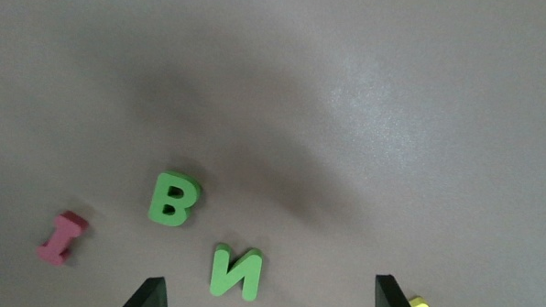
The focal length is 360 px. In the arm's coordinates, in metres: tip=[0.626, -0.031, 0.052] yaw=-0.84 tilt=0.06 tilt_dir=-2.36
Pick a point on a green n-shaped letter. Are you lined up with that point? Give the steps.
Green n-shaped letter: at (245, 269)
Going straight down, the gripper lands at: (276, 231)
Offset right in the image ≈ -0.020 m
Offset up in the image ≈ -0.022 m
Image right, in the arm's axes = (cos(yaw), sin(yaw)) = (cos(-0.84), sin(-0.84)) = (0.667, -0.745)
Image up, in the arm's axes = (-sin(yaw), cos(yaw)) = (0.745, 0.667)
Move = offset right × image right + offset up × image up = -0.020 × (0.667, -0.745) + (-0.022) × (0.745, 0.667) = (-0.030, 0.000) m
Target = tip + move = (0.626, -0.031) + (-0.030, 0.000) = (0.596, -0.031) m
Length of the move = √((-0.030)² + 0.000²) = 0.030 m
Lined up (within 0.02 m)? 0.030 ≥ 0.02, so no
